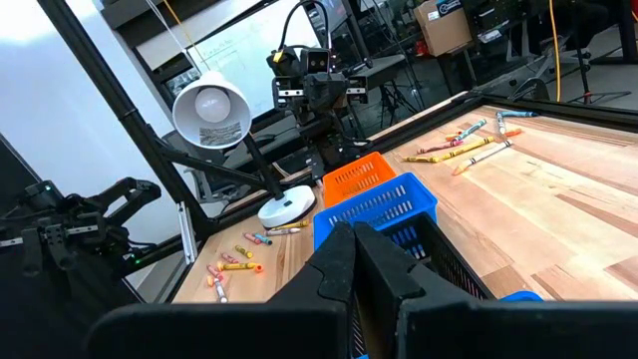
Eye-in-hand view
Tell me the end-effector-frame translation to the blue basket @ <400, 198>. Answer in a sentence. In the end effector's own frame, reaching the blue basket @ <400, 198> takes a move of 96 mm to the right, 134 mm down and 330 mm forward.
